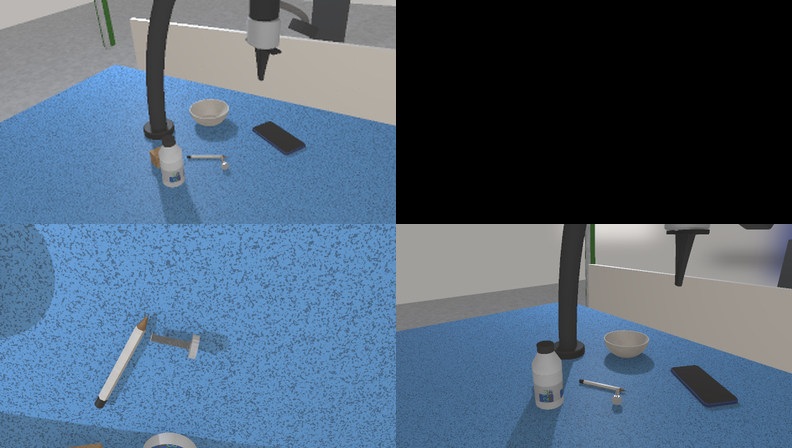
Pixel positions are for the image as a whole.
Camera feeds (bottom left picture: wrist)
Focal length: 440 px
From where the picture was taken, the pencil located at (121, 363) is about 36.1 centimeters away.
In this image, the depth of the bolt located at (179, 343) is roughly 34.5 centimeters.
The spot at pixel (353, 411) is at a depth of 38.4 centimeters.
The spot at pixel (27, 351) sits 36.9 centimeters from the camera.
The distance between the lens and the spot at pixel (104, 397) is 37.9 centimeters.
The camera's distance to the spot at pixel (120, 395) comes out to 38.7 centimeters.
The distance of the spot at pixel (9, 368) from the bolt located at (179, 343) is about 15.1 centimeters.
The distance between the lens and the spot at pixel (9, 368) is 37.8 centimeters.
